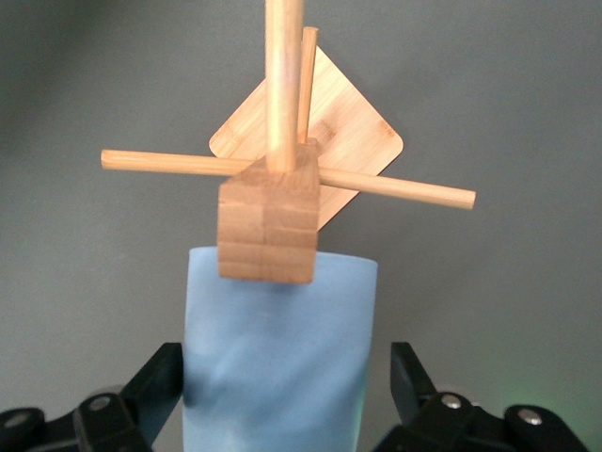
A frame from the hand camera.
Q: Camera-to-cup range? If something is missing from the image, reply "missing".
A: 12.4 cm.
